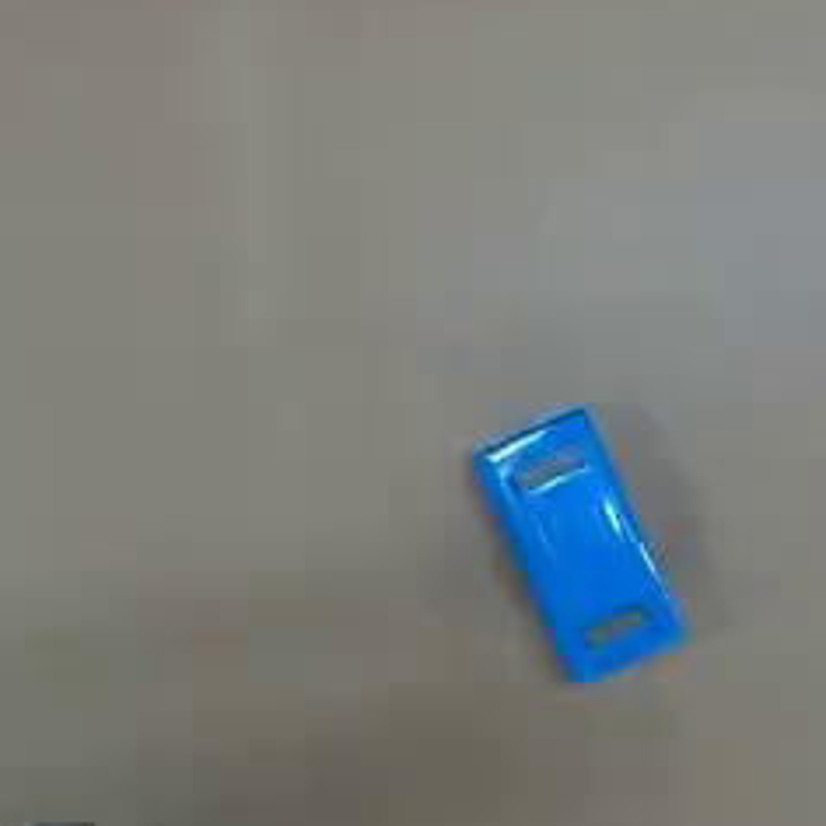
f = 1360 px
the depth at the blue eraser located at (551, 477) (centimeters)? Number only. 56.5
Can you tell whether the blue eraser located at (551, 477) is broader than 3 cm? yes
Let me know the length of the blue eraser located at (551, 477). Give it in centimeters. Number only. 10.8
